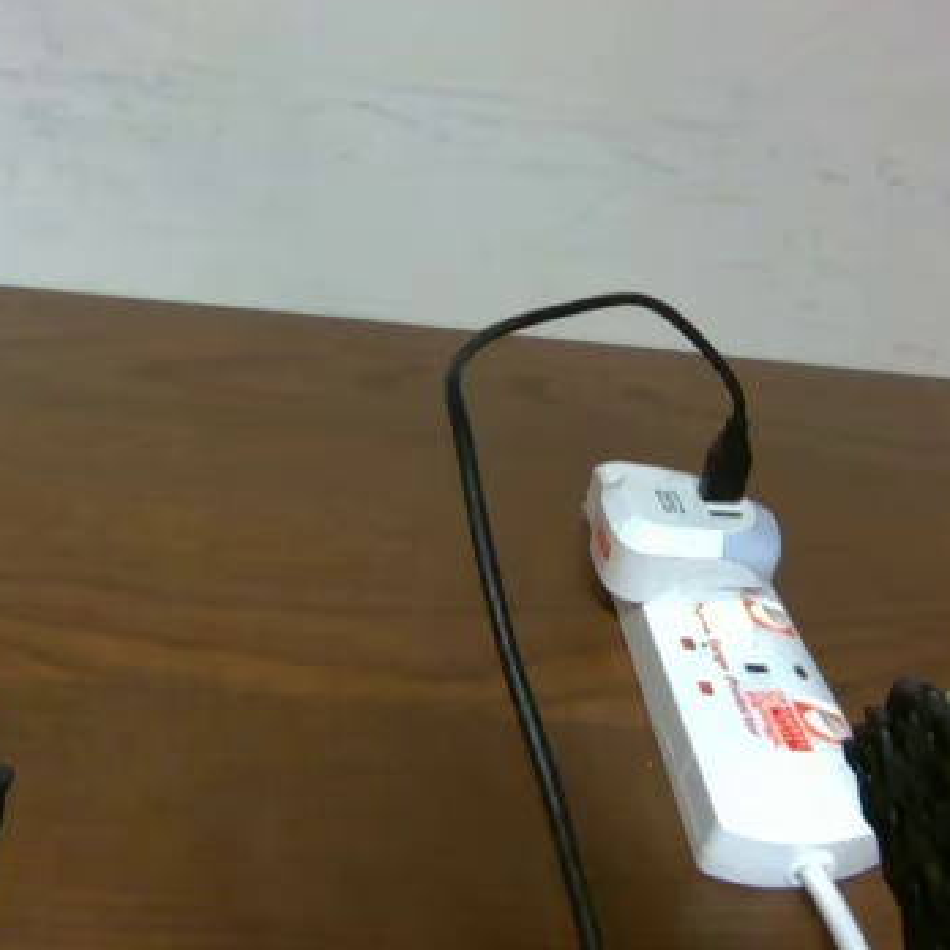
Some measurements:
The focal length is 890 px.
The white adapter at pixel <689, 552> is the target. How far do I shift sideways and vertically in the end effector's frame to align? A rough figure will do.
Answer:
Right: 11 cm, then down: 11 cm.
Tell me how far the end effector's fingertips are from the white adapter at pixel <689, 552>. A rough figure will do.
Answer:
About 27 cm.
